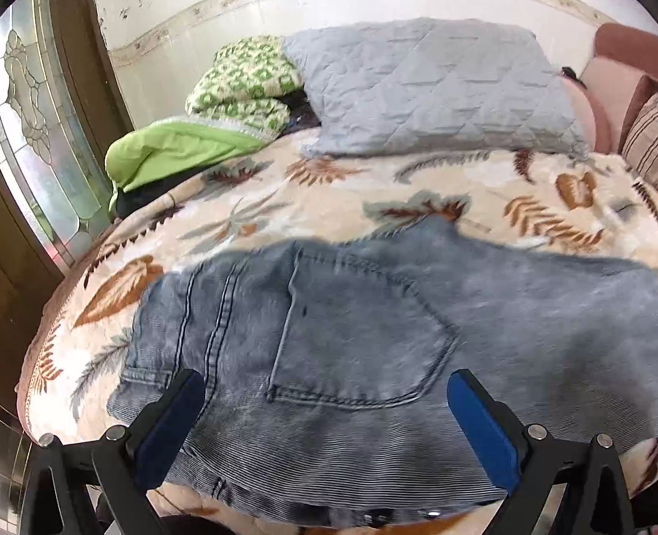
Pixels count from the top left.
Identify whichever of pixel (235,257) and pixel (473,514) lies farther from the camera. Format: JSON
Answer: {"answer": "pixel (235,257)"}
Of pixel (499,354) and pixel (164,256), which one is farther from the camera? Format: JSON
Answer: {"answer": "pixel (164,256)"}
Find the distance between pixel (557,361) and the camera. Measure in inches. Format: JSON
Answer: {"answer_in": 5.8}
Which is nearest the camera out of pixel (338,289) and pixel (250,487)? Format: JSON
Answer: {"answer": "pixel (250,487)"}
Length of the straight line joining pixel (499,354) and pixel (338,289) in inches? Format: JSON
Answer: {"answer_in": 5.0}
